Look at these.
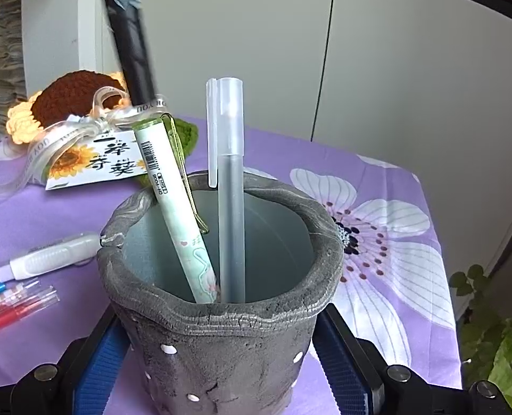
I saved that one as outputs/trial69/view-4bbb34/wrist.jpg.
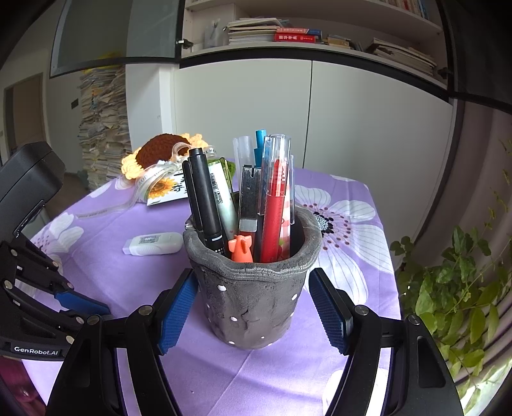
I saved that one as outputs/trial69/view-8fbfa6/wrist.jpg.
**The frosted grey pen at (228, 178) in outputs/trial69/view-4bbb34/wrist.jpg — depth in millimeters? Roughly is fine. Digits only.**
108

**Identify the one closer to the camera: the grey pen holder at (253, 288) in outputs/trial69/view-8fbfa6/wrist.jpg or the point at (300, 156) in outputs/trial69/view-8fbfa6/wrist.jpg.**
grey pen holder at (253, 288) in outputs/trial69/view-8fbfa6/wrist.jpg

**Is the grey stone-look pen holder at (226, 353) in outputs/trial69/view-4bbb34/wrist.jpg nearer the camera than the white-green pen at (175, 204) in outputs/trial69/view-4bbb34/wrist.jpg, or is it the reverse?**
grey stone-look pen holder

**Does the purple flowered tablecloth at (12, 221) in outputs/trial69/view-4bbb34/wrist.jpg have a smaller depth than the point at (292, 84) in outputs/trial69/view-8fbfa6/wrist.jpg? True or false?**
true

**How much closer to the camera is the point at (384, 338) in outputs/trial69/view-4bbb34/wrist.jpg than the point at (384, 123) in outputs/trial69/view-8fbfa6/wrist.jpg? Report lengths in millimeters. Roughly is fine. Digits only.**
282

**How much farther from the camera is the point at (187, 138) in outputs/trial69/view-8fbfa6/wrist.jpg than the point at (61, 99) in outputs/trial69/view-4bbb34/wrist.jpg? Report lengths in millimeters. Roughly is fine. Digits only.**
105

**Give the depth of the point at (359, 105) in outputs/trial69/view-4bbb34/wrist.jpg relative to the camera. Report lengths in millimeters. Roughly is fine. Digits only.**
599

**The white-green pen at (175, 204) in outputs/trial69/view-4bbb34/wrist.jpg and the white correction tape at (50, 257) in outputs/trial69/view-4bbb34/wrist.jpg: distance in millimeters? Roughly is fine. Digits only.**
139

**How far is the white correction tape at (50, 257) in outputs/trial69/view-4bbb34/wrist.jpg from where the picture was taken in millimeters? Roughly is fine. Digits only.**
182

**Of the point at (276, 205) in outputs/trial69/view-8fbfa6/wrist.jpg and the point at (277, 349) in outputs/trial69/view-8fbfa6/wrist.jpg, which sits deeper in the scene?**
point at (277, 349) in outputs/trial69/view-8fbfa6/wrist.jpg

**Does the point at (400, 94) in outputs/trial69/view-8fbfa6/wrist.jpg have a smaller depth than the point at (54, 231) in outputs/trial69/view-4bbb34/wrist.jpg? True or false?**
false

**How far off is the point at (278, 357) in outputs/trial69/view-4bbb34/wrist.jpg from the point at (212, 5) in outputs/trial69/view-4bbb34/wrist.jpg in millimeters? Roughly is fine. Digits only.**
665

